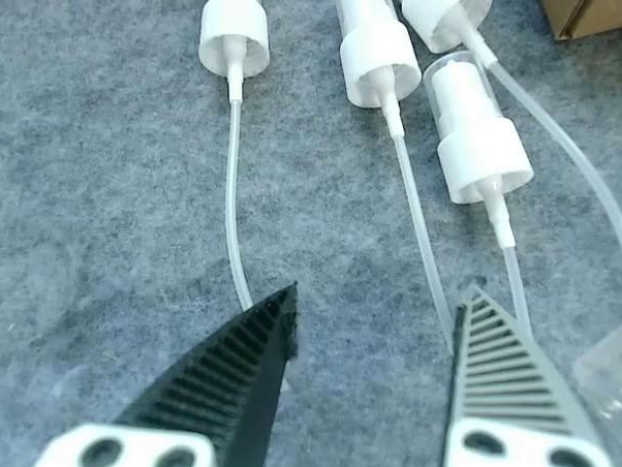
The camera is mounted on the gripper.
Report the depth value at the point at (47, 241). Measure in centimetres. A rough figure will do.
16 centimetres
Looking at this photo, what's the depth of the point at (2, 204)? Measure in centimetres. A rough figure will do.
17 centimetres
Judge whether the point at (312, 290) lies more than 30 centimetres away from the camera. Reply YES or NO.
NO
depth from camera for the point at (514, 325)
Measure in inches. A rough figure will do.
4 inches
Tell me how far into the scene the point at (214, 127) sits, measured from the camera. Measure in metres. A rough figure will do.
0.17 metres
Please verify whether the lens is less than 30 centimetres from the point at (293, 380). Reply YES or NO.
YES
